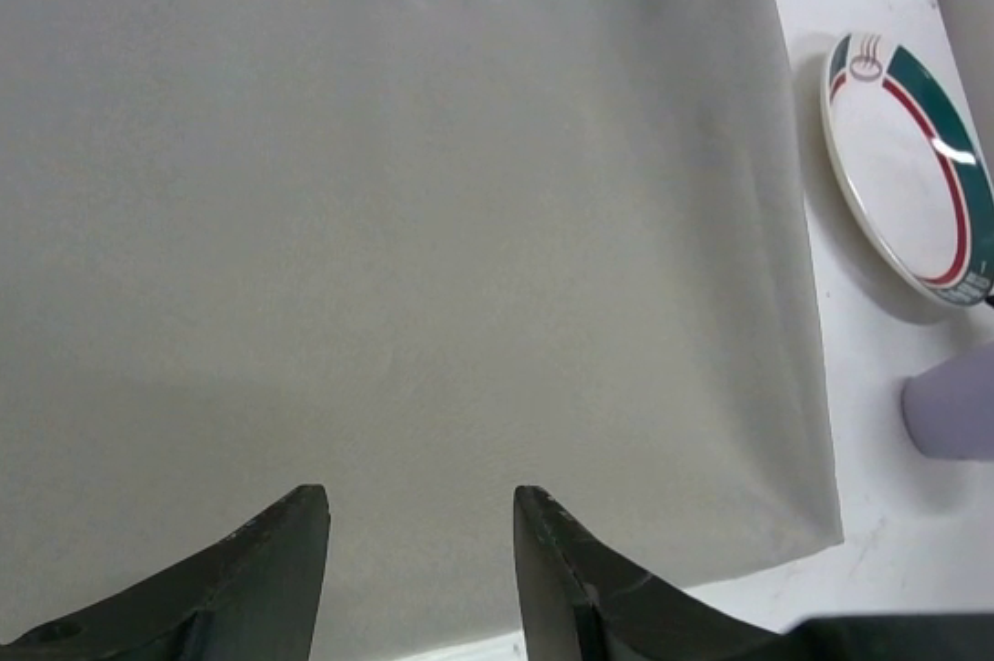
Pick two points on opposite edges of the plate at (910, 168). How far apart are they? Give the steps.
True span: about 21.0 cm
Edges: (846, 35), (973, 304)
Apparent span = sqrt((973 - 846)^2 + (304 - 35)^2) = 297 px
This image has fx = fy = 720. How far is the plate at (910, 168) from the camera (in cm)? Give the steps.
Depth = focal length * true span / apparent span = 720 * 21.0 / 297 = 50.9 cm
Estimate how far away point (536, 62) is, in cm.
32.4
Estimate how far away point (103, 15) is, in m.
0.23
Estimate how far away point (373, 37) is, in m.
0.28
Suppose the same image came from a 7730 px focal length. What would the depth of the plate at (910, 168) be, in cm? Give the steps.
Depth = focal length * true span / apparent span = 7730 * 21.0 / 297 = 546.6 cm
